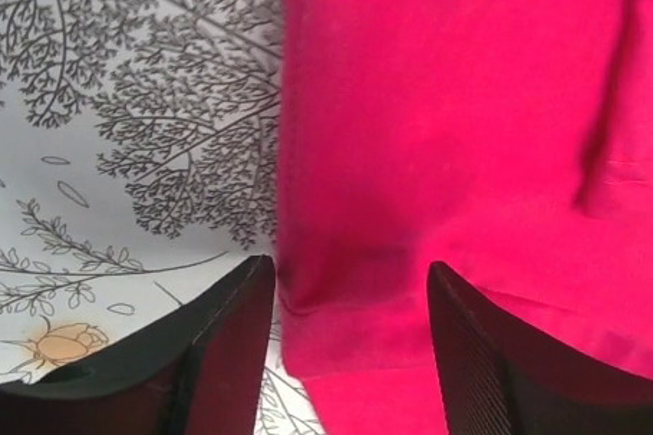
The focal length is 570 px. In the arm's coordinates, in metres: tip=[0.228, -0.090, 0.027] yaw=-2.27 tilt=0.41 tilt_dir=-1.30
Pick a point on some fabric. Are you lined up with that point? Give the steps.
Fabric: pixel (551, 92)
Going straight down, the gripper lands at: (339, 256)
Offset right in the picture ≈ 0.056 m
Offset up in the picture ≈ 0.043 m
Picture right, in the arm's axes = (cos(yaw), sin(yaw)) = (cos(-2.27), sin(-2.27)) = (-0.644, -0.765)
Picture up, in the arm's axes = (-sin(yaw), cos(yaw)) = (0.765, -0.644)
Move = offset right × picture right + offset up × picture up = 0.056 × (-0.644, -0.765) + 0.043 × (0.765, -0.644) = (-0.003, -0.071) m
Goal = tip + move = (0.228, -0.090) + (-0.003, -0.071) = (0.225, -0.161) m
Length of the move = √((-0.003)² + (-0.071)²) = 0.071 m
Lined up (within 0.02 m)? 0.071 ≥ 0.02, so no
